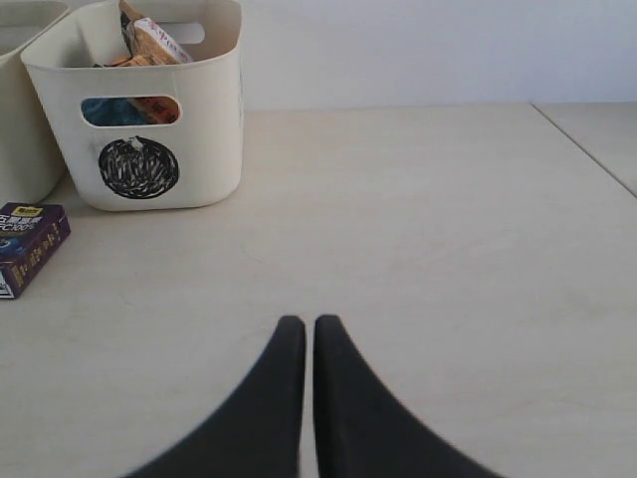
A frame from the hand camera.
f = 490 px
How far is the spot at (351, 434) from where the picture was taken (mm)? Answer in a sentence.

The spot at (351, 434) lies at roughly 69 millimeters from the camera.

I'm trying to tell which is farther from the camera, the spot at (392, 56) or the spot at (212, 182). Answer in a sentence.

Comparing the spot at (212, 182) and the spot at (392, 56), the more distant object is the spot at (392, 56).

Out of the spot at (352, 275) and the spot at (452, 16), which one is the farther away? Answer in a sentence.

Between the spot at (352, 275) and the spot at (452, 16), the greater distance from the camera belongs to the spot at (452, 16).

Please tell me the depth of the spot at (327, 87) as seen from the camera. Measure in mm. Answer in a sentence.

The spot at (327, 87) appears at a camera distance of 655 millimeters.

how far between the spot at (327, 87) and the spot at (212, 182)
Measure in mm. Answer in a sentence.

The distance from the spot at (327, 87) to the spot at (212, 182) is 261 millimeters.

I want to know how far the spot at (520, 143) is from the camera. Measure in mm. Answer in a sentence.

The spot at (520, 143) is at a depth of 590 millimeters.

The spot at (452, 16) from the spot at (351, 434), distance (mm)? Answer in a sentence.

The estimated distance from the spot at (351, 434) to the spot at (452, 16) is 627 millimeters.

